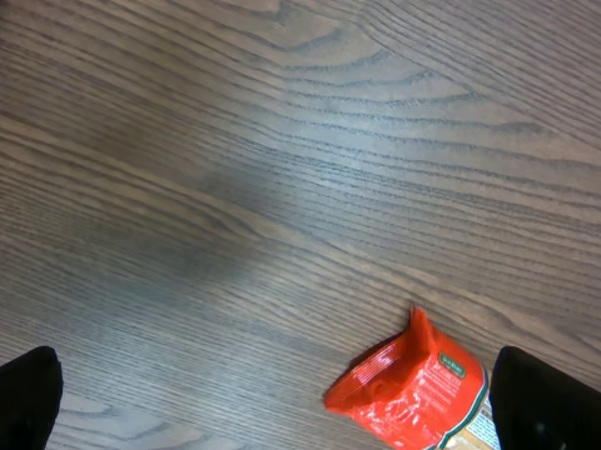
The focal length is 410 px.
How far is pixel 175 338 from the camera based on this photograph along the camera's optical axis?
26.7 centimetres

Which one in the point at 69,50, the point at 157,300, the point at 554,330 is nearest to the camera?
the point at 69,50

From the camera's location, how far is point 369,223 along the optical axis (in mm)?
273

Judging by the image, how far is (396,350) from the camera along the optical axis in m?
0.289

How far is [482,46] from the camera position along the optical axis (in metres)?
0.263

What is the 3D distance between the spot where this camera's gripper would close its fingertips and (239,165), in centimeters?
17.5

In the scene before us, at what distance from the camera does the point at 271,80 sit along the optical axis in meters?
0.245

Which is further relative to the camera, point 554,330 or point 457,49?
point 554,330

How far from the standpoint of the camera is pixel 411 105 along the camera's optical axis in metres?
0.263

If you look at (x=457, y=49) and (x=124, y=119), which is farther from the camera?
(x=457, y=49)

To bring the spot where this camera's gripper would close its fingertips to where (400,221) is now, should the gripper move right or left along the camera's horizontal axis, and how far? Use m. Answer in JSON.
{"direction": "right", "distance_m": 0.074}

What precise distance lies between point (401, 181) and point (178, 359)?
191mm

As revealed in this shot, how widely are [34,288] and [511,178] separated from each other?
1.055 feet

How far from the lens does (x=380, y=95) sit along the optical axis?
0.258m

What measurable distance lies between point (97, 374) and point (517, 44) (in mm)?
349

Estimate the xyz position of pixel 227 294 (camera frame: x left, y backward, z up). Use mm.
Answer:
(49, -267, -46)

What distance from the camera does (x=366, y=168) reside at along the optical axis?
26.6 cm

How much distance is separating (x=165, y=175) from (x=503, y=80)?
223 millimetres

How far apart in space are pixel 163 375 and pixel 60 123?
17.6 centimetres

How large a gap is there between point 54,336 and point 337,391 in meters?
0.196

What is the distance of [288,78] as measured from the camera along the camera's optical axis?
247 millimetres

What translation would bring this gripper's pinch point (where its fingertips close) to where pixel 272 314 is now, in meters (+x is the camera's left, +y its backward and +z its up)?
(0.011, -0.180, -0.027)

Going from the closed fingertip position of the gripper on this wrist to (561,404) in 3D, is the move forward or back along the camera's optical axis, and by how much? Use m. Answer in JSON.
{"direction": "back", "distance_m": 0.022}

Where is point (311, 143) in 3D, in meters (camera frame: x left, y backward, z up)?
(-0.006, -0.257, 0.051)

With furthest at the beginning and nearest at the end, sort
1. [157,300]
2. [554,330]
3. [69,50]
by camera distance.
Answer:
[554,330] > [157,300] > [69,50]

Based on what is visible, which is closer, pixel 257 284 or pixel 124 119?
pixel 124 119

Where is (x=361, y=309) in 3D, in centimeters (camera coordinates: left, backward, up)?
(-4.1, -28.5, -5.8)
